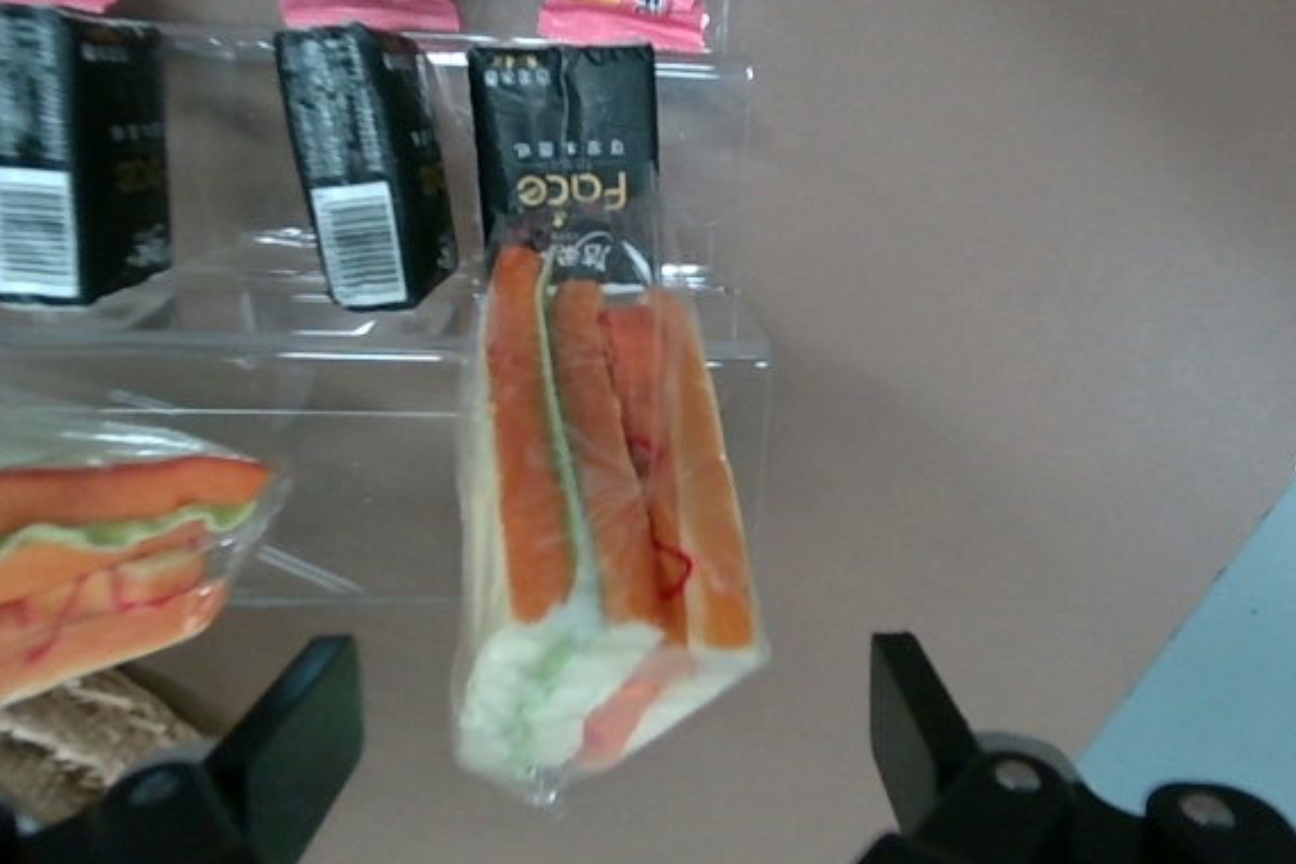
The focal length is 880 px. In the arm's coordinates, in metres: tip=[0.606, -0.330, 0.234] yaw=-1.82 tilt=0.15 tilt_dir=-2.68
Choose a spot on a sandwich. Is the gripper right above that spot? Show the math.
Sandwich: at (601, 524)
Going straight down, the gripper lands at: (623, 643)
Gap right in the image: about -0.003 m
Gap up in the image: about 0.022 m
Image right, in the arm's axes = (cos(yaw), sin(yaw)) = (cos(-1.82), sin(-1.82)) = (-0.247, -0.969)
Image up, in the arm's axes = (-sin(yaw), cos(yaw)) = (0.969, -0.247)
Move = gap right * image right + gap up * image up = -0.003 * (-0.247, -0.969) + 0.022 * (0.969, -0.247) = (0.022, -0.003) m
Goal = tip + move = (0.606, -0.330) + (0.022, -0.003) = (0.628, -0.333) m
Length of the move = sqrt(0.022^2 + (-0.003)^2) = 0.022 m
Lined up (within 0.02 m)? 0.022 >= 0.02, so no
